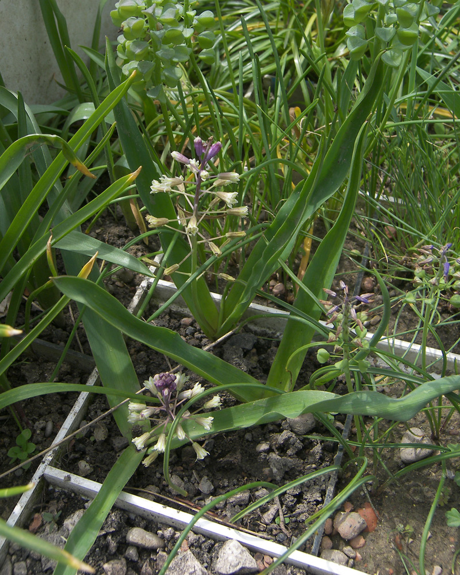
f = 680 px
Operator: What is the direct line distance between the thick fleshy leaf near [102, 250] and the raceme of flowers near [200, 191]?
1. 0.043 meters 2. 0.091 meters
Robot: 2
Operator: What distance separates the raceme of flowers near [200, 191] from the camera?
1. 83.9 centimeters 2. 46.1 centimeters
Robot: 2
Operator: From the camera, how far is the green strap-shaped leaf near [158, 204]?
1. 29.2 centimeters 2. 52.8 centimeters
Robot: 2
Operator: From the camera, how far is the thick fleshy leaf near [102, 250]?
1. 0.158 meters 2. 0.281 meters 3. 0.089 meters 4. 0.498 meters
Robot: 4
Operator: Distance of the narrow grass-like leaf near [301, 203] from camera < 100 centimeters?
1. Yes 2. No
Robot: 1
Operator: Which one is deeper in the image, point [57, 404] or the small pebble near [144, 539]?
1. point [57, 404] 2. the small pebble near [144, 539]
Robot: 1
